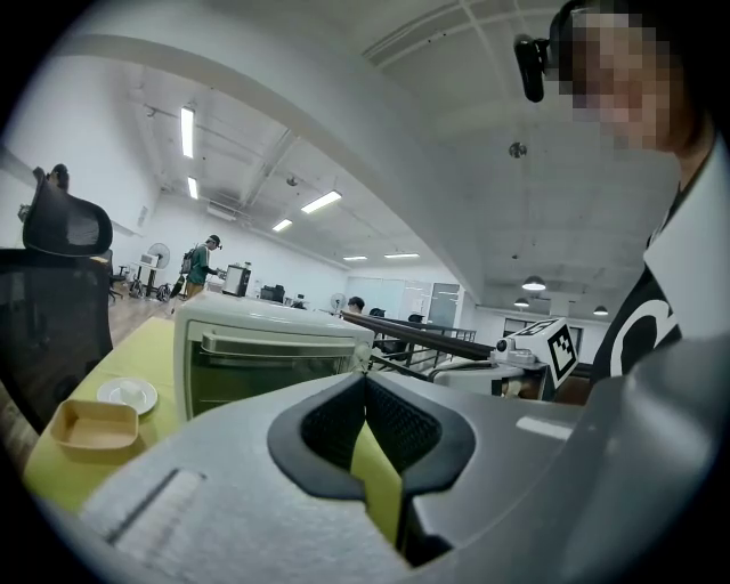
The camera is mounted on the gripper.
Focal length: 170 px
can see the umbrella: no
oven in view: yes
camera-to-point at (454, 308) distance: 16 ft
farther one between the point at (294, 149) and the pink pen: not in frame
